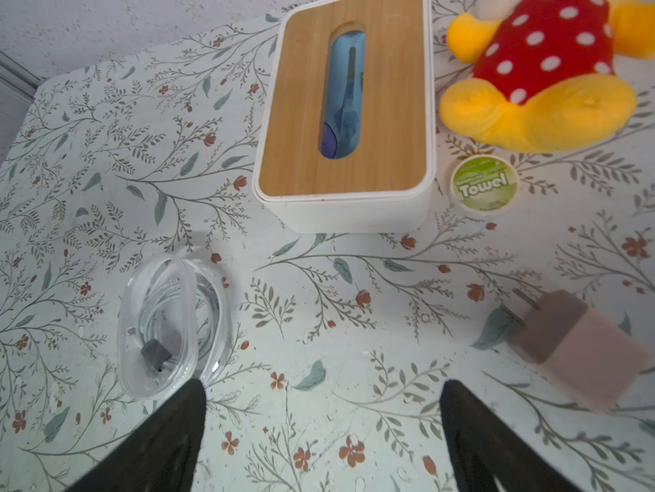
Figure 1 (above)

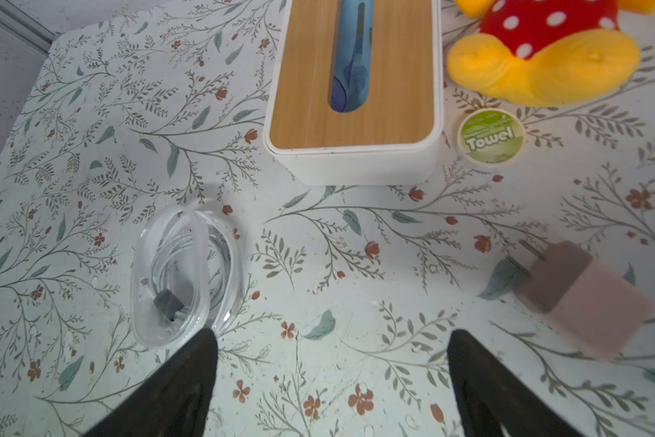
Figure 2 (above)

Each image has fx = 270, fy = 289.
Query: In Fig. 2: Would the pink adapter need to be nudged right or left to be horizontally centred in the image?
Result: Left.
